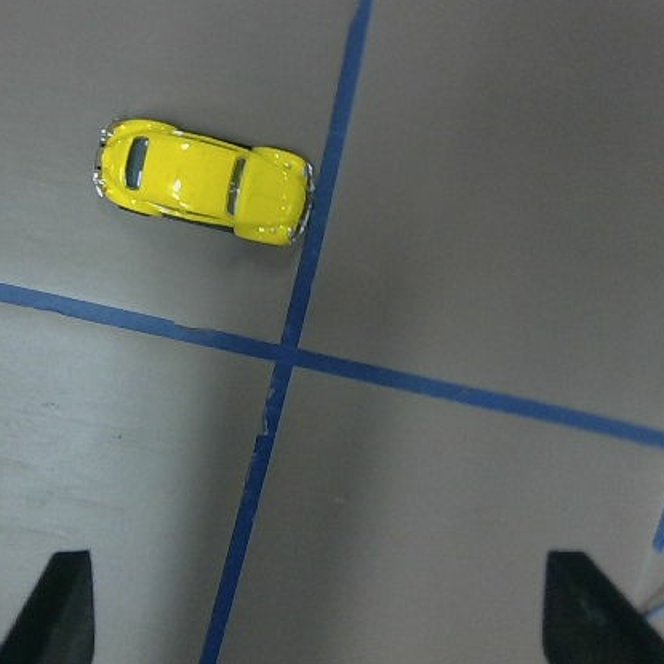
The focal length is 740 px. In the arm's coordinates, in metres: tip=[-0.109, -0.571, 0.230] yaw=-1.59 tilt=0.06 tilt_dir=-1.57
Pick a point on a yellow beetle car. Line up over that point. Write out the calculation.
Yellow beetle car: at (157, 168)
Spot straight below the gripper: (252, 366)
Error right in the picture ≈ -0.047 m
Error up in the picture ≈ 0.102 m
Picture right, in the arm's axes = (cos(yaw), sin(yaw)) = (cos(-1.59), sin(-1.59)) = (-0.019, -1.000)
Picture up, in the arm's axes = (-sin(yaw), cos(yaw)) = (1.000, -0.019)
Move = error right * picture right + error up * picture up = -0.047 * (-0.019, -1.000) + 0.102 * (1.000, -0.019) = (0.103, 0.045) m
Goal = tip + move = (-0.109, -0.571) + (0.103, 0.045) = (-0.006, -0.526) m
Length of the move = sqrt(0.103^2 + 0.045^2) = 0.112 m
Lined up already (within 0.02 m)? 0.112 >= 0.02, so no
